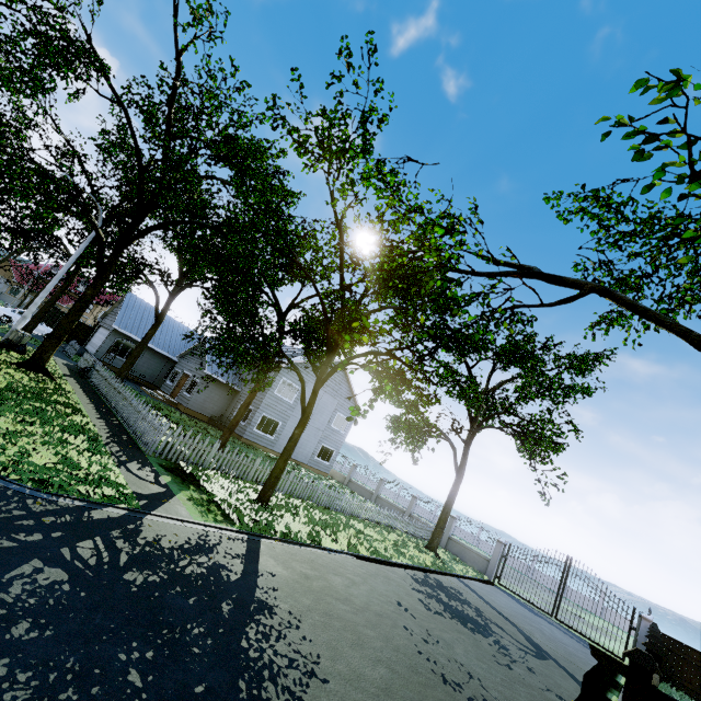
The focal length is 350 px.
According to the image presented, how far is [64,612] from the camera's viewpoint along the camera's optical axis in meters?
3.77

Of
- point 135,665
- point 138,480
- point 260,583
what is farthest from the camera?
point 138,480

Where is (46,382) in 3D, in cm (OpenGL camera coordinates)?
(-1161, -123, -1339)

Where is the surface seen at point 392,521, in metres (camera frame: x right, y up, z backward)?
(2.55, -10.35, -21.17)

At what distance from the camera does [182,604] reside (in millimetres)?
4895

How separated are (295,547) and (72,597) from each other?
6.52 metres

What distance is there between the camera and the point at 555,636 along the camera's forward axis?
15430 mm

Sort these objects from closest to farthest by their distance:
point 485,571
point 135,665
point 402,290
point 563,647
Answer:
point 135,665 → point 402,290 → point 563,647 → point 485,571

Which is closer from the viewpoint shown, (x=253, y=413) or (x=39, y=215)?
(x=39, y=215)

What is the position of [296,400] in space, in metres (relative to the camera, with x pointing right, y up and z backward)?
(-4.29, -3.94, -27.73)

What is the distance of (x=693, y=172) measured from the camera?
149 inches

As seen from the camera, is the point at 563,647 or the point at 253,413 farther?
the point at 253,413

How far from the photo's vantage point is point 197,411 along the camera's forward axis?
86.1ft

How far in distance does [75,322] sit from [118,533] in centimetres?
1309

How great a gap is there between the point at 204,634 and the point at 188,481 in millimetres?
6701

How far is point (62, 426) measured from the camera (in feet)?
31.1

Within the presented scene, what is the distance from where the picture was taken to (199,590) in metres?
5.41

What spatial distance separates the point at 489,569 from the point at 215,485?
19700mm

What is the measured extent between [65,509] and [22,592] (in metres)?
2.29

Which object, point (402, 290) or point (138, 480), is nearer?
point (138, 480)

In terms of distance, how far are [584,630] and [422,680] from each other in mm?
23375

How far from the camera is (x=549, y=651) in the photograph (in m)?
12.5

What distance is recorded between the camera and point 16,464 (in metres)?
6.39
